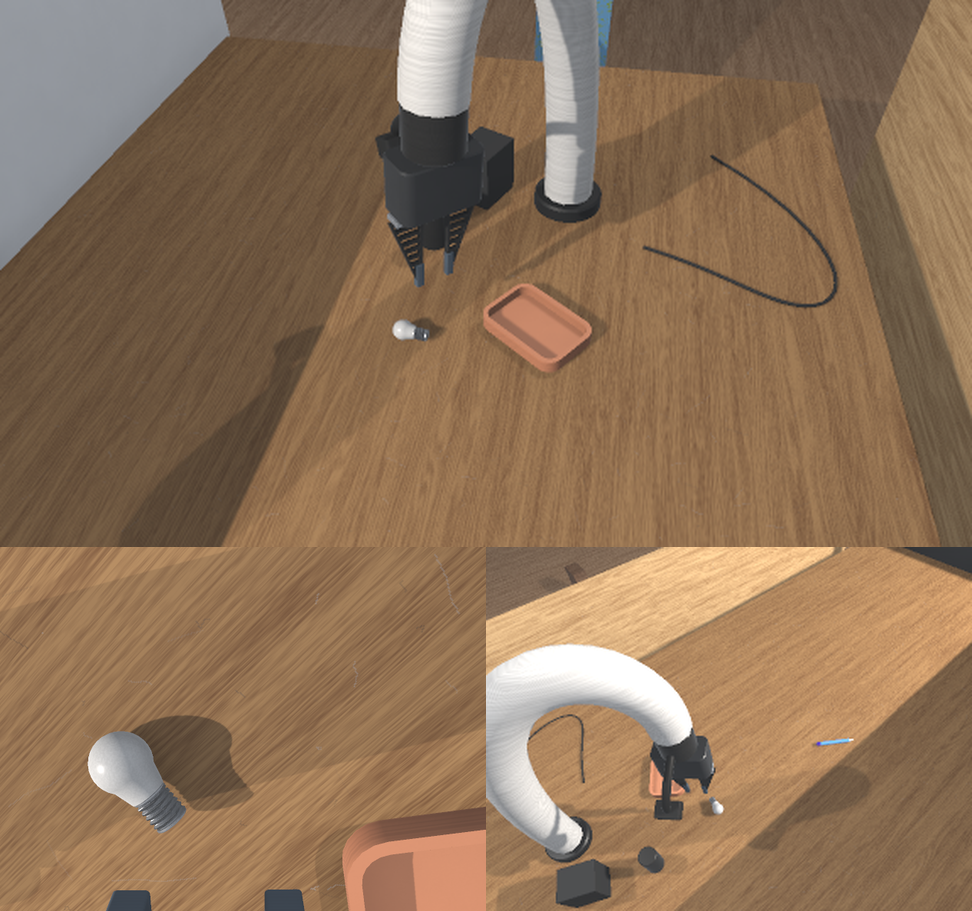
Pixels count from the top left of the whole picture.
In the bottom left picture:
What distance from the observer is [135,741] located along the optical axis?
18.1cm

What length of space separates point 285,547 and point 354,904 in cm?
13.0

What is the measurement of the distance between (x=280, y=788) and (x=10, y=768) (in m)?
0.10

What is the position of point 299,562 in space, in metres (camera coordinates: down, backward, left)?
(-0.055, -0.172, -0.019)

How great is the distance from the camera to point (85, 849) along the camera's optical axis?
212 mm

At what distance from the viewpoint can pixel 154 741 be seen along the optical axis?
195 mm

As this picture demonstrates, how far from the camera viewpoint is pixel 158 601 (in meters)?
0.18

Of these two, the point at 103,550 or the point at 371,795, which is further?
the point at 371,795

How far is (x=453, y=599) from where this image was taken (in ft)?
0.57

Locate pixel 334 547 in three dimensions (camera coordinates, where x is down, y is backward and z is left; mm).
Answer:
(-59, -170, -30)

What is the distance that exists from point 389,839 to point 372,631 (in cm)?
7.4

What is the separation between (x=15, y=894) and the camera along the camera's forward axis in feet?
0.72

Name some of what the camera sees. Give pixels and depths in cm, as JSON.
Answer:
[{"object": "bulb", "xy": [134, 778], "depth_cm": 17.8}]

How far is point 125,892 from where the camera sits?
123 millimetres

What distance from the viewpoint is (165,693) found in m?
0.19

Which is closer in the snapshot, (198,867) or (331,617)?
(331,617)

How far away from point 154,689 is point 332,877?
0.339ft

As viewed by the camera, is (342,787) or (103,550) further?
(342,787)
